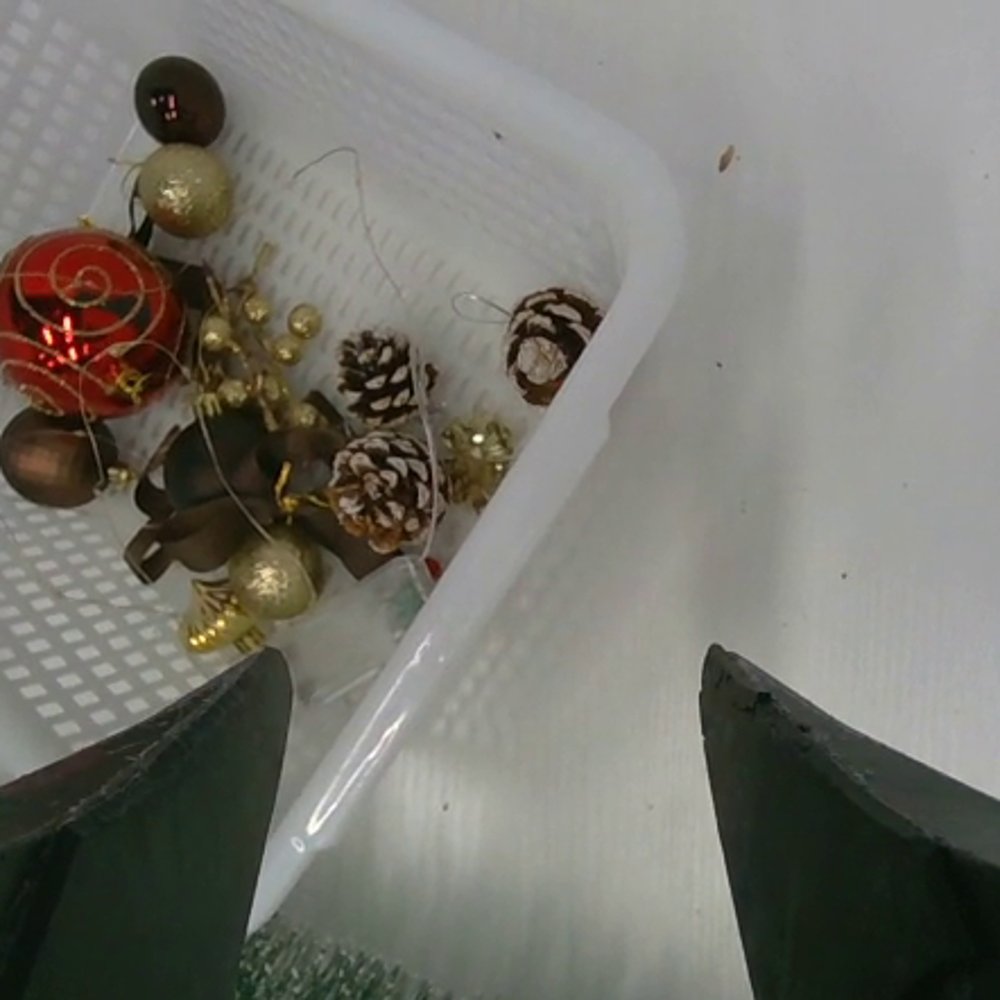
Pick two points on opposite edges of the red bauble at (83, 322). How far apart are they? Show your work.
Real span ~ 7.3 cm
Edges: (83, 227), (83, 415)
Apparent span = 415 - 227 = 188 px
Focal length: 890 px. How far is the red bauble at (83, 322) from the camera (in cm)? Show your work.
Depth = focal length * real span / apparent span = 890 * 7.3 / 188 = 34.6 cm
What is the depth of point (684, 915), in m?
0.31
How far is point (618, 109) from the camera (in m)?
0.33
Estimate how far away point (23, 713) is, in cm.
29.9
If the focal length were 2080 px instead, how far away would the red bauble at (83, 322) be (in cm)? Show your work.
Depth = focal length * real span / apparent span = 2080 * 7.3 / 188 = 80.8 cm
